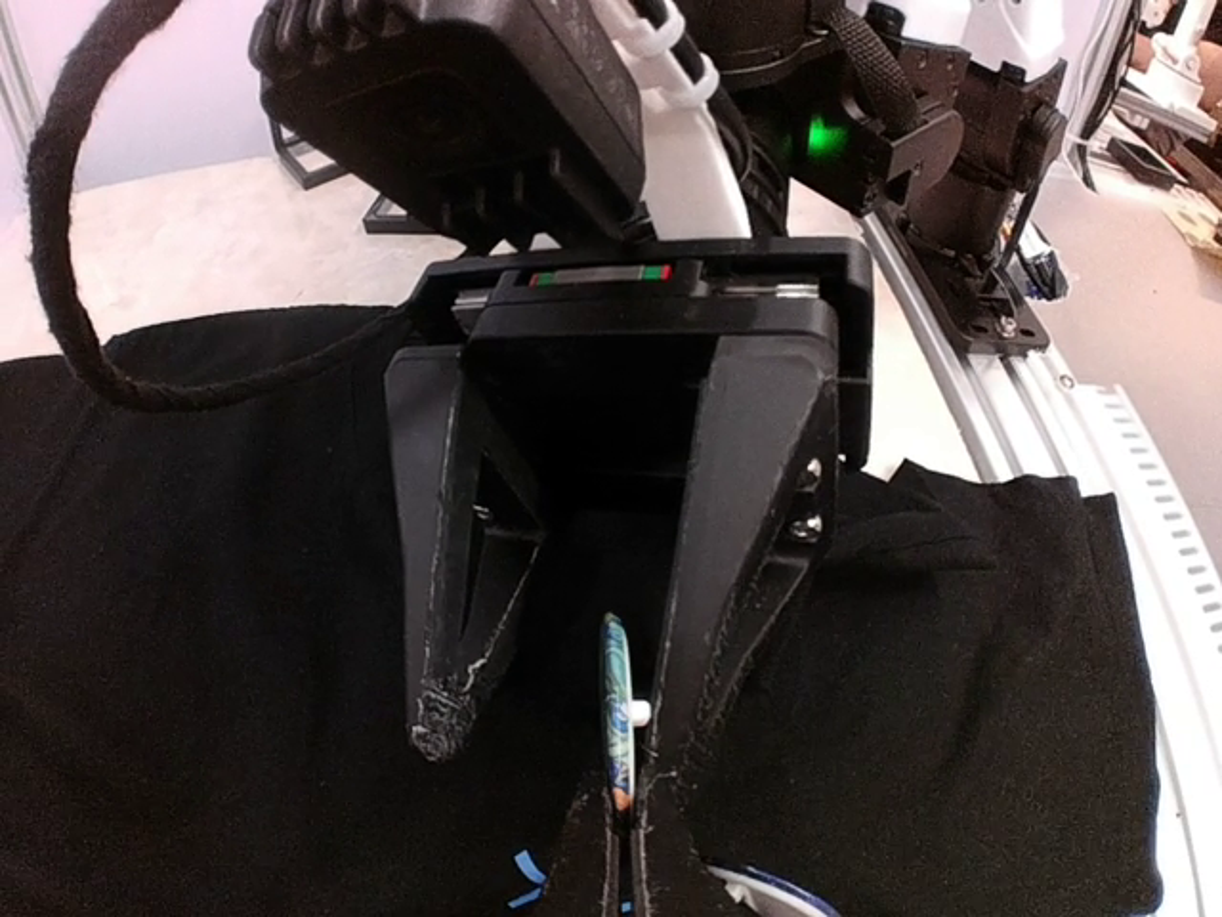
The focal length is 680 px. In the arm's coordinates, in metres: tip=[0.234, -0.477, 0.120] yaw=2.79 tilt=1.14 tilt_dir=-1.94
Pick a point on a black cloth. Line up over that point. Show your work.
Black cloth: pixel (940, 740)
Where the gripper would land: (609, 858)
Gap right in the image ~ 0.114 m
Gap up in the image ~ 0.030 m
Image right, in the arm's axes = (cos(yaw), sin(yaw)) = (cos(2.79), sin(2.79)) = (-0.939, 0.344)
Image up, in the arm's axes = (-sin(yaw), cos(yaw)) = (-0.344, -0.939)
Move = gap right * image right + gap up * image up = 0.114 * (-0.939, 0.344) + 0.030 * (-0.344, -0.939) = (-0.117, 0.011) m
Goal = tip + move = (0.234, -0.477) + (-0.117, 0.011) = (0.117, -0.466) m
Distance to move = sqrt((-0.117)**2 + 0.011**2) = 0.118 m
Lined up to begin with (within 0.02 m)? 0.118 >= 0.02, so no
